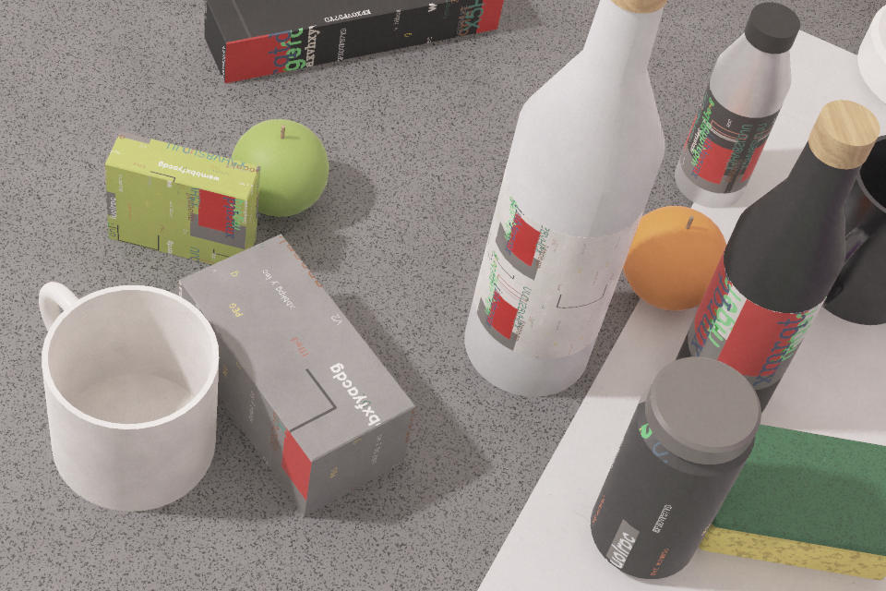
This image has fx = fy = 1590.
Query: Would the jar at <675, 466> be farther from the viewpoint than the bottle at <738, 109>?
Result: no
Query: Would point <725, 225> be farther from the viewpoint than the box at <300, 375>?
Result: yes
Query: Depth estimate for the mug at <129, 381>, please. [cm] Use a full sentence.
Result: The distance between the lens and the mug at <129, 381> is 89.4 centimeters.
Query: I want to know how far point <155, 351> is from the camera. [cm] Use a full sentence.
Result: The image puts point <155, 351> at a depth of 87.9 centimeters.
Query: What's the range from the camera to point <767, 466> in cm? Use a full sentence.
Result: Along the camera's viewing axis, point <767, 466> is 88.0 centimeters out.
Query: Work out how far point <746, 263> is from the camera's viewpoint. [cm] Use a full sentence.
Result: The distance from the camera to point <746, 263> is 83.1 centimeters.
